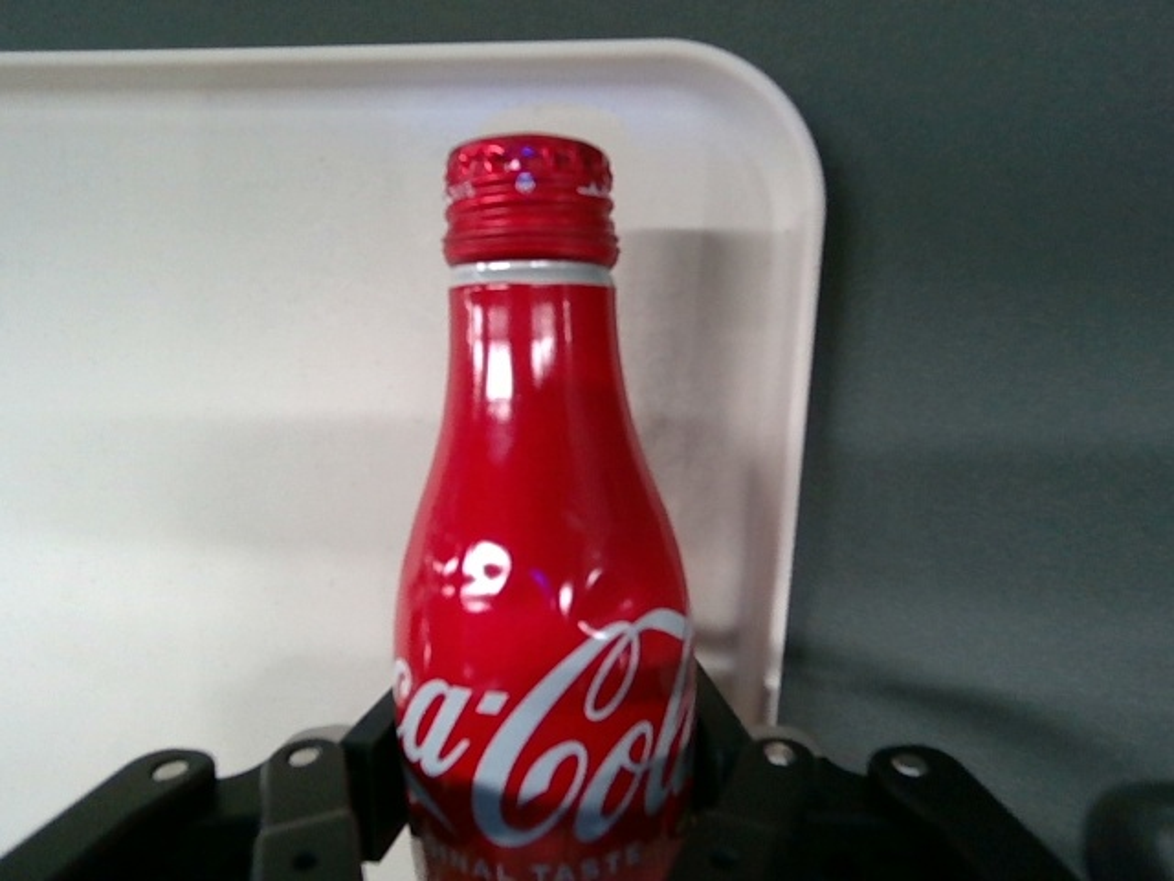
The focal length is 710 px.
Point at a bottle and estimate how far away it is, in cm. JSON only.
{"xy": [543, 674], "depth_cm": 9.8}
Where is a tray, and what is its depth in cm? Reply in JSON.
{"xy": [226, 274], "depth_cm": 18.7}
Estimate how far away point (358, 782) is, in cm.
10.2
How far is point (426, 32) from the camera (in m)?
0.175
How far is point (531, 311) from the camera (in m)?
0.104
